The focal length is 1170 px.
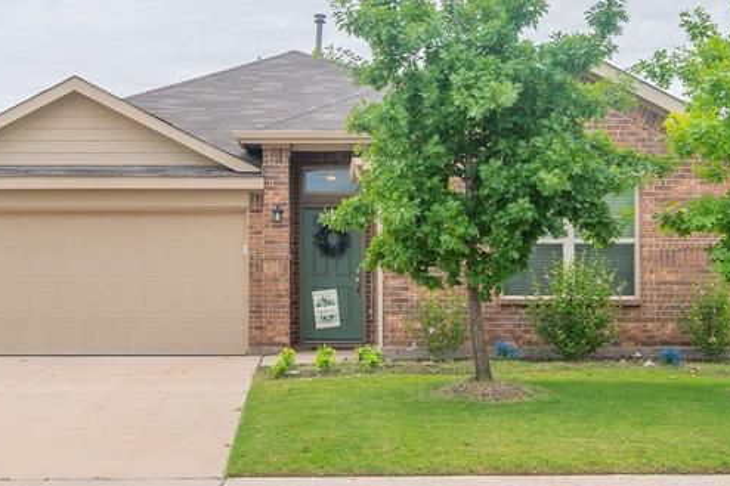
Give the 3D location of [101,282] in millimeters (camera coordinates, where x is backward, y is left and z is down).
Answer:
(-18335, 4181, 631)

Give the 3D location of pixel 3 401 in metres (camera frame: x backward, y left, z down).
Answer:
(-13.67, 4.31, 1.88)

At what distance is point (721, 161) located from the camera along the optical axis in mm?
13354

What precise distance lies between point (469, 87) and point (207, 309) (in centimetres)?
758

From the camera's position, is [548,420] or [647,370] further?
[647,370]

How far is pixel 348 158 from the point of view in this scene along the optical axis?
62.8 feet

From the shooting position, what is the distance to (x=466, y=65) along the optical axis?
40.5 feet

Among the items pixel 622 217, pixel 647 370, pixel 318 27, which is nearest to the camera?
pixel 622 217

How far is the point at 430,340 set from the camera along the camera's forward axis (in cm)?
1689

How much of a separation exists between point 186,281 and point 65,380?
3469mm

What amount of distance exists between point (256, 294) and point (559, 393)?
6332 mm

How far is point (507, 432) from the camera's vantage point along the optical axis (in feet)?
36.6

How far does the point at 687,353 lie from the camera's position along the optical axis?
17.5 metres

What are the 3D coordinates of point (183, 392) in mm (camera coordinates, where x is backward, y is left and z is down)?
(-14259, 2235, 1841)

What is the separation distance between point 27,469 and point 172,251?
27.9ft

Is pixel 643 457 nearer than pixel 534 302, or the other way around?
pixel 643 457

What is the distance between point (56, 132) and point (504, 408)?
966 cm

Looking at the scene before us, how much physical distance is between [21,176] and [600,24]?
377 inches

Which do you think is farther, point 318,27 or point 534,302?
point 318,27

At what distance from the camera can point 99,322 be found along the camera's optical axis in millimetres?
18256

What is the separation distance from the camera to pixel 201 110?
73.8ft

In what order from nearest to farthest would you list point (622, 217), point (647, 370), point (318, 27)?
point (622, 217), point (647, 370), point (318, 27)

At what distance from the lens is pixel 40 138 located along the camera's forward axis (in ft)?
61.1
